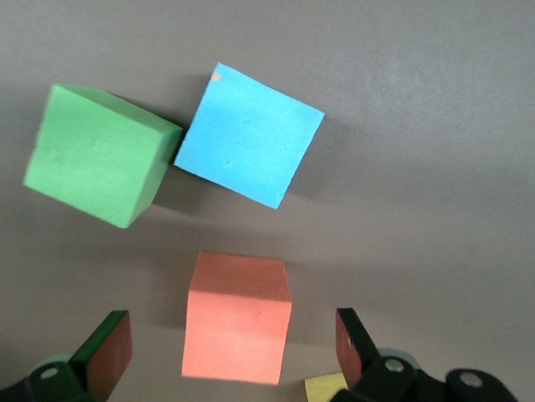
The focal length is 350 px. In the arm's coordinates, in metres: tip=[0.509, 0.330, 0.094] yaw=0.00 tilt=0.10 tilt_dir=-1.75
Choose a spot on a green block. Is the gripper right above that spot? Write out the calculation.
Green block: at (103, 155)
Going straight down, the gripper lands at: (243, 239)
Error right in the image: about -0.071 m
Error up in the image: about 0.070 m
Image right, in the arm's axes = (cos(yaw), sin(yaw)) = (cos(0.00), sin(0.00)) = (1.000, 0.000)
Image up, in the arm's axes = (-sin(yaw), cos(yaw)) = (0.000, 1.000)
Move = error right * image right + error up * image up = -0.071 * (1.000, 0.000) + 0.070 * (0.000, 1.000) = (-0.071, 0.070) m
Target = tip + move = (0.509, 0.330) + (-0.071, 0.070) = (0.438, 0.400) m
Length of the move = sqrt((-0.071)^2 + 0.070^2) = 0.100 m
Lined up (within 0.02 m)? 0.100 >= 0.02, so no
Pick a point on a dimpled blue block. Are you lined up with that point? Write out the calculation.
Dimpled blue block: at (249, 135)
Going straight down, the gripper lands at: (243, 239)
Error right in the image: about 0.008 m
Error up in the image: about 0.080 m
Image right, in the arm's axes = (cos(yaw), sin(yaw)) = (cos(0.00), sin(0.00)) = (1.000, 0.000)
Image up, in the arm's axes = (-sin(yaw), cos(yaw)) = (0.000, 1.000)
Move = error right * image right + error up * image up = 0.008 * (1.000, 0.000) + 0.080 * (0.000, 1.000) = (0.008, 0.080) m
Target = tip + move = (0.509, 0.330) + (0.008, 0.080) = (0.517, 0.410) m
Length of the move = sqrt(0.008^2 + 0.080^2) = 0.080 m
Lined up (within 0.02 m)? 0.080 >= 0.02, so no
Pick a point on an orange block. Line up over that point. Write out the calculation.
Orange block: at (239, 298)
Going straight down, the gripper lands at: (243, 239)
Error right in the image: about 0.001 m
Error up in the image: about -0.015 m
Image right, in the arm's axes = (cos(yaw), sin(yaw)) = (cos(0.00), sin(0.00)) = (1.000, 0.000)
Image up, in the arm's axes = (-sin(yaw), cos(yaw)) = (0.000, 1.000)
Move = error right * image right + error up * image up = 0.001 * (1.000, 0.000) + (-0.015) * (0.000, 1.000) = (0.001, -0.015) m
Target = tip + move = (0.509, 0.330) + (0.001, -0.015) = (0.510, 0.315) m
Length of the move = sqrt(0.001^2 + (-0.015)^2) = 0.015 m
Already lined up (within 0.02 m)? 0.015 < 0.02, so yes
